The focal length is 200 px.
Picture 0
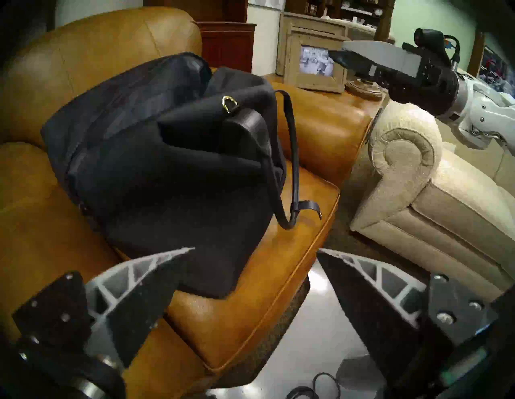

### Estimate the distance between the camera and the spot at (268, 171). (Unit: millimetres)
234 millimetres

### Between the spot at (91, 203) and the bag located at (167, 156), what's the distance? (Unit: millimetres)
92 millimetres

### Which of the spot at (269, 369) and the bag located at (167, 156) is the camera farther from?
The spot at (269, 369)

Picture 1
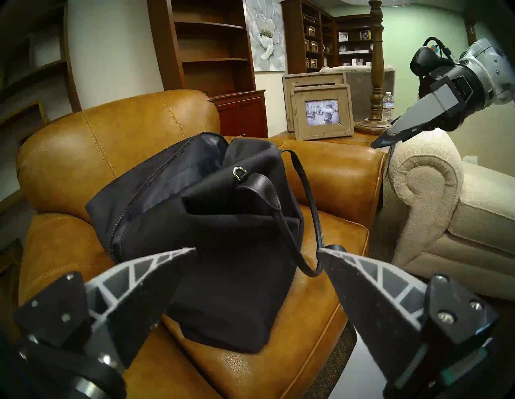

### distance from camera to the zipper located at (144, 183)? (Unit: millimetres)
285 millimetres

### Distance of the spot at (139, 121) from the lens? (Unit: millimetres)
627 millimetres

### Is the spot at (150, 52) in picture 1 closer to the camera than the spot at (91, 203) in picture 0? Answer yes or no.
No

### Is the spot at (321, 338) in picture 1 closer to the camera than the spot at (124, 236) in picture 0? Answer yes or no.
No

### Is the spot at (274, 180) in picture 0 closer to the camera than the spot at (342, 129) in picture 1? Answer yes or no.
Yes

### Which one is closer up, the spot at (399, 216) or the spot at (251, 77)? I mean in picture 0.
The spot at (251, 77)

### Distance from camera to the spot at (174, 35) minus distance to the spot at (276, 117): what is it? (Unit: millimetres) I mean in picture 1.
-1744 millimetres

